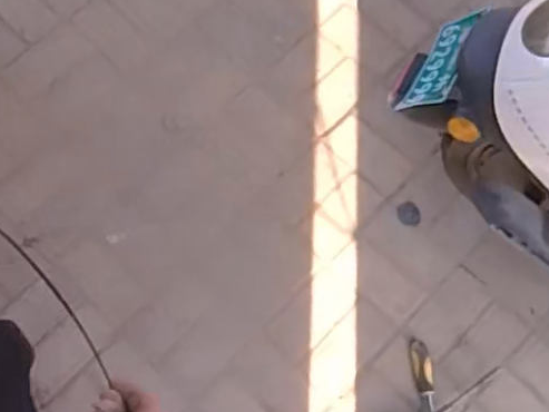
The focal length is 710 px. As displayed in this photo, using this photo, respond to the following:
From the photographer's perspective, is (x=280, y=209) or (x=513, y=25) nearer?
(x=513, y=25)

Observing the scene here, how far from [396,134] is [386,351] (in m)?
0.466

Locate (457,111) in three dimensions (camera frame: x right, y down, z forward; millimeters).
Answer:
(273, -138, 1073)

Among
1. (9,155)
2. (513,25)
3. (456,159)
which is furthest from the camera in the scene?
(9,155)

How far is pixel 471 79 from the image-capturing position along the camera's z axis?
1.065 m

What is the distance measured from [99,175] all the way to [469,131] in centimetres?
74.7

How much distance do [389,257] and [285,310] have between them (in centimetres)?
24.0

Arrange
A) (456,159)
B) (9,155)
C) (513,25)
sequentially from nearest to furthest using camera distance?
(513,25) → (456,159) → (9,155)

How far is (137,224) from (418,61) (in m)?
0.620

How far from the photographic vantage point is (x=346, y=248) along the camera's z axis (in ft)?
4.740

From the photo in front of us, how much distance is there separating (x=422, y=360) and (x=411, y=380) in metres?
0.044

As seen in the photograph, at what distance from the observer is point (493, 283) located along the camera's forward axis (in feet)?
4.609

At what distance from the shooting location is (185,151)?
1495 millimetres

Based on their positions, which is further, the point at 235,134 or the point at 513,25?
the point at 235,134

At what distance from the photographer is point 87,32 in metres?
1.597

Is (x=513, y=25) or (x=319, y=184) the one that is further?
(x=319, y=184)

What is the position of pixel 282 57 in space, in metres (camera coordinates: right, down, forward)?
(0.017, -0.320, 1.582)

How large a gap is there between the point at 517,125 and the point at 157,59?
0.864 m

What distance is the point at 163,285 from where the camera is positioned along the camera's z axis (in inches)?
54.56

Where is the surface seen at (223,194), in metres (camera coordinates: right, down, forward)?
(-0.105, -0.021, 1.460)

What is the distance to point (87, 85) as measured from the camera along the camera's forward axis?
1551mm

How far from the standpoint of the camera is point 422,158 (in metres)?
1.497

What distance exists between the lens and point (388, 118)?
1538 millimetres
